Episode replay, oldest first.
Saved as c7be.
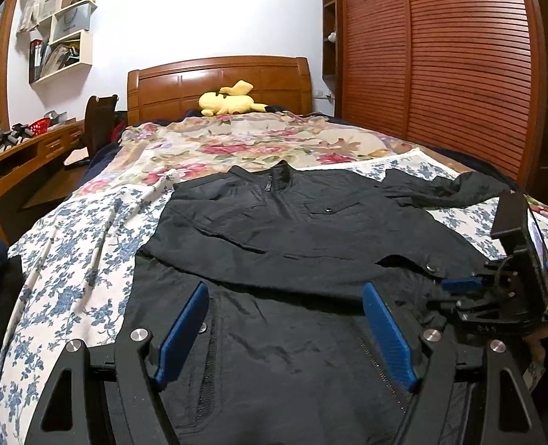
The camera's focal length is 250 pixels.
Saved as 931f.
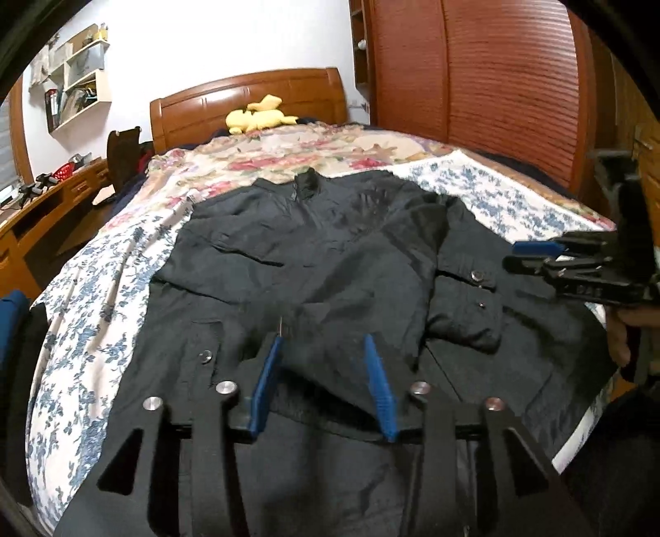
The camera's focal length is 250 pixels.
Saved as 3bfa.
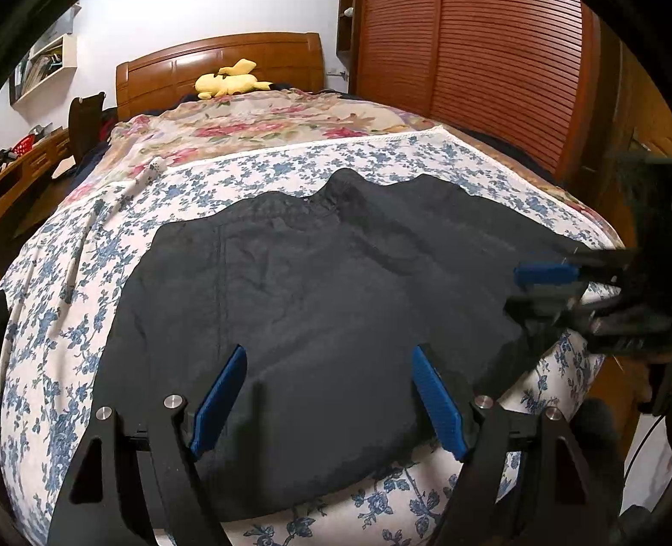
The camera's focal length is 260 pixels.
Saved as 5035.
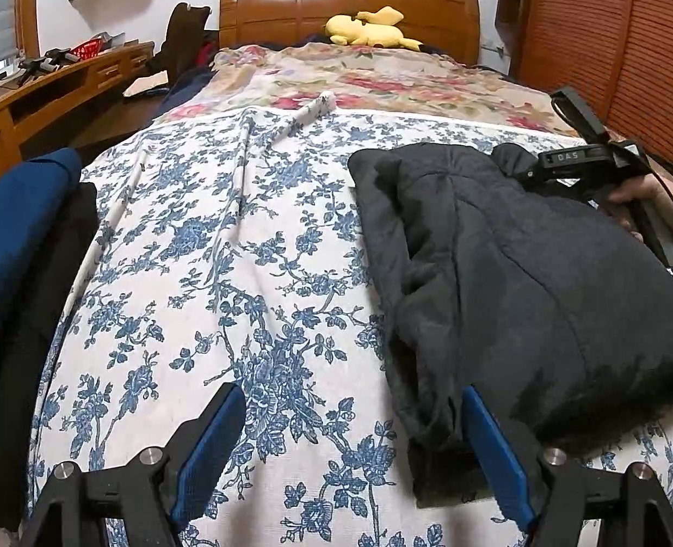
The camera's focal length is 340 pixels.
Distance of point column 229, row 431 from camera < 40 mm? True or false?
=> False.
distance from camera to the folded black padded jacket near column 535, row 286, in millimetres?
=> 134
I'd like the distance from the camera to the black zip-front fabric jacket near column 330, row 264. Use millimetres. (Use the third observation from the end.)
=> 256
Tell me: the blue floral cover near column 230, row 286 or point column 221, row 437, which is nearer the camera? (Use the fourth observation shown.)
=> point column 221, row 437
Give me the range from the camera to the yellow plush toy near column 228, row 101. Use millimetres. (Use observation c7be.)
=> 1456
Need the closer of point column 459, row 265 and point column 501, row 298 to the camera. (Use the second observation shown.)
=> point column 501, row 298
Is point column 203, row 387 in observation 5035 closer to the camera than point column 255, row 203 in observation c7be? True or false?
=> True.
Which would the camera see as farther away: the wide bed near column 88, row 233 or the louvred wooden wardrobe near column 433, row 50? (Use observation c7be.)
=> louvred wooden wardrobe
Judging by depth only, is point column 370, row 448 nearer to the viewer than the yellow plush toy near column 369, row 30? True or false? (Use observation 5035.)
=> True.
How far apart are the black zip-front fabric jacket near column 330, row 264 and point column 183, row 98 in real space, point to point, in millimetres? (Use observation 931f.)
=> 1766
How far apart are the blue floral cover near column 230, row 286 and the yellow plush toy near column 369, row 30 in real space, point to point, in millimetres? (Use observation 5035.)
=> 1566
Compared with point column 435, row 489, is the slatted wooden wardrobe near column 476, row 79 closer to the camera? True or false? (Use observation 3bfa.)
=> False.
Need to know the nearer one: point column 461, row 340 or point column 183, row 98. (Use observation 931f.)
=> point column 461, row 340
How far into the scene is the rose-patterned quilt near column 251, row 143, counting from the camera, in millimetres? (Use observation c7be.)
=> 1039
